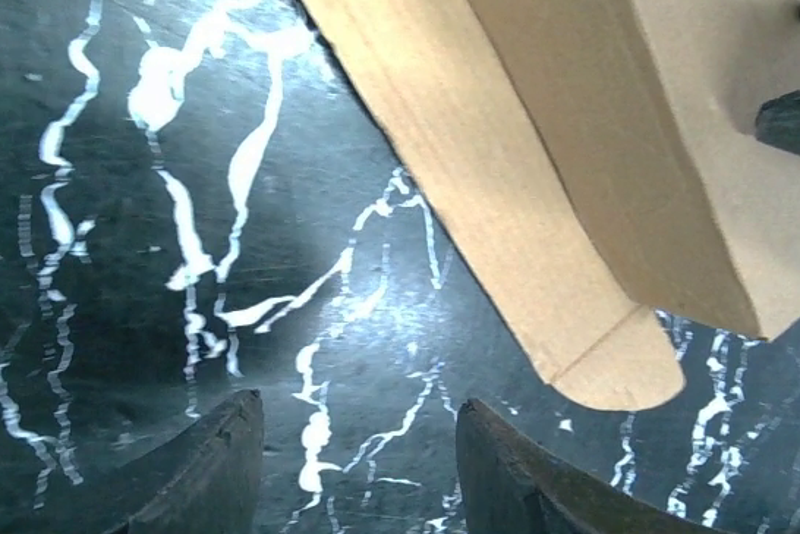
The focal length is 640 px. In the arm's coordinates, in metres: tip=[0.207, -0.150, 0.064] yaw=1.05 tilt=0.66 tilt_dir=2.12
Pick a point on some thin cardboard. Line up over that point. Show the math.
Thin cardboard: pixel (566, 93)
Where the gripper would land: (302, 345)
Offset right in the picture: about 0.069 m
Offset up in the picture: about 0.073 m
Picture right, in the arm's axes = (cos(yaw), sin(yaw)) = (cos(1.05), sin(1.05)) = (0.498, 0.867)
Picture up, in the arm's axes = (-sin(yaw), cos(yaw)) = (-0.867, 0.498)
Move = offset right * picture right + offset up * picture up = 0.069 * (0.498, 0.867) + 0.073 * (-0.867, 0.498) = (-0.029, 0.096) m
Target = tip + move = (0.207, -0.150) + (-0.029, 0.096) = (0.178, -0.054) m
Distance to move = sqrt((-0.029)^2 + 0.096^2) = 0.100 m
Lined up before the move (within 0.02 m)? 0.100 >= 0.02, so no
